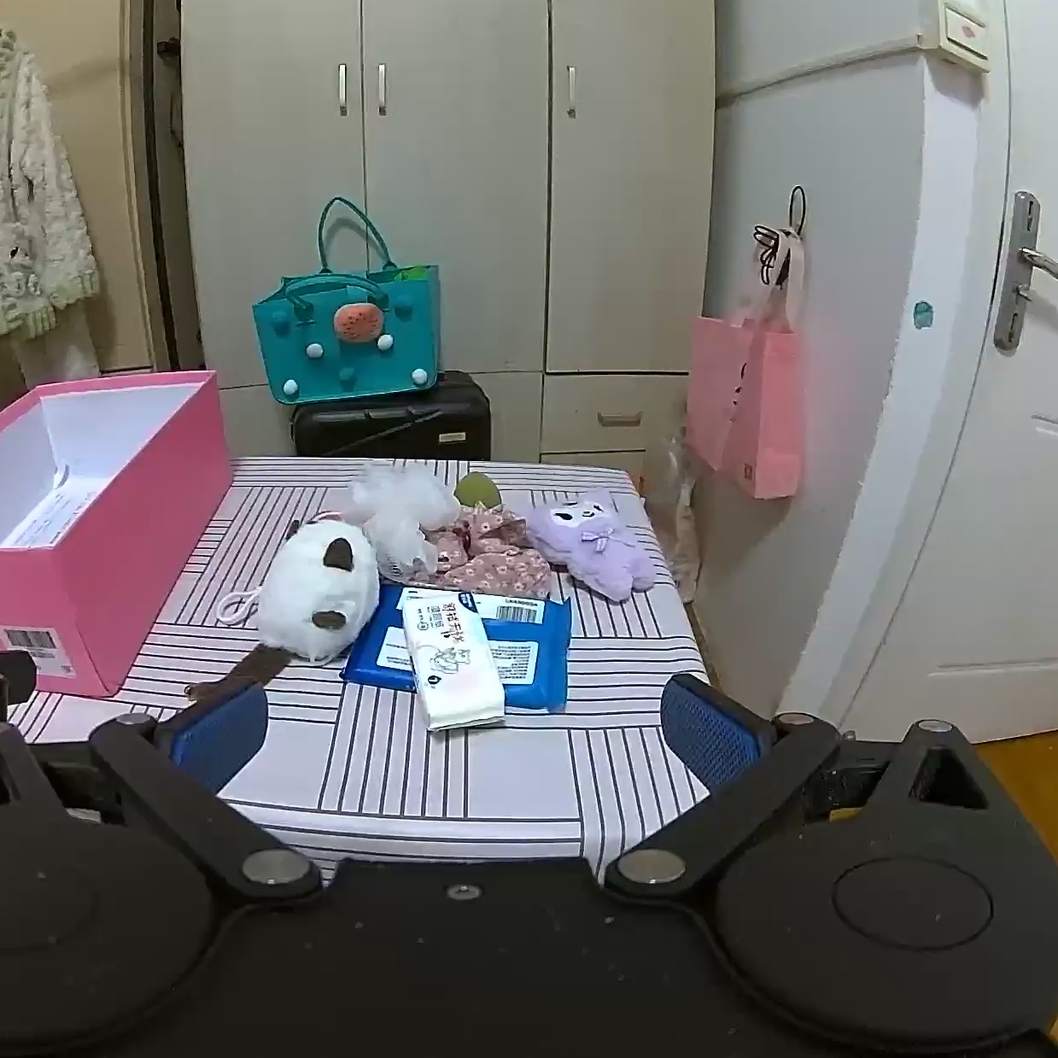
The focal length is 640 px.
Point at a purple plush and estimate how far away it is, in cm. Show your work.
Location: (582, 535)
Edge pixels: (541, 507), (653, 583)
Size in pixels = sqrt((653 - 541)**2 + (583 - 507)**2) = 135 px
Physical size ~ 9.5 cm
Distance = focal length * physical size / size in pixels = 640 * 9.5 / 135 = 45.0 cm
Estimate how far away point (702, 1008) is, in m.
0.040
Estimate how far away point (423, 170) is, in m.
0.997
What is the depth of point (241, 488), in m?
0.539
